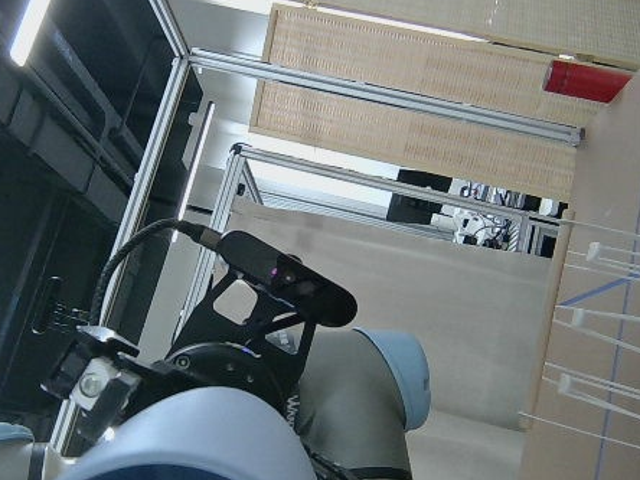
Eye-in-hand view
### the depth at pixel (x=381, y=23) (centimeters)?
197.2 cm

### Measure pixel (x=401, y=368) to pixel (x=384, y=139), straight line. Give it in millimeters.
1613 mm

